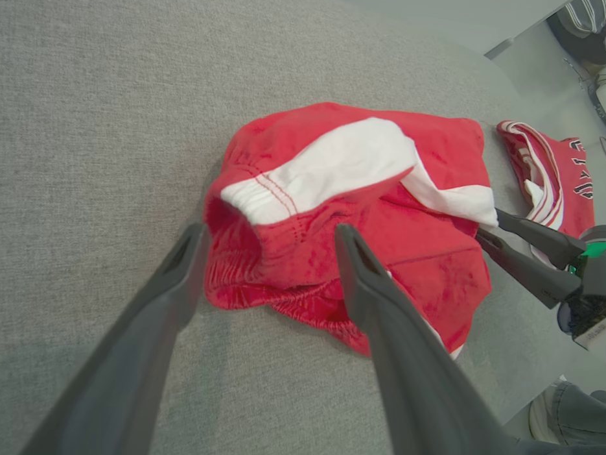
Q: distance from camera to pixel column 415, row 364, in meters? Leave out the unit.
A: 0.07
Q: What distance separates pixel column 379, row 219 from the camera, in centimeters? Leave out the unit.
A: 20
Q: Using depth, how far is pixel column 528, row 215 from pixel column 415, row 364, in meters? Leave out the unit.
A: 0.41
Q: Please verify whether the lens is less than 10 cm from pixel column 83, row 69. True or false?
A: false
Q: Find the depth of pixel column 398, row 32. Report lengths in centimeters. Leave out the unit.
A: 40
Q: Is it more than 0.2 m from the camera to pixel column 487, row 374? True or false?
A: true
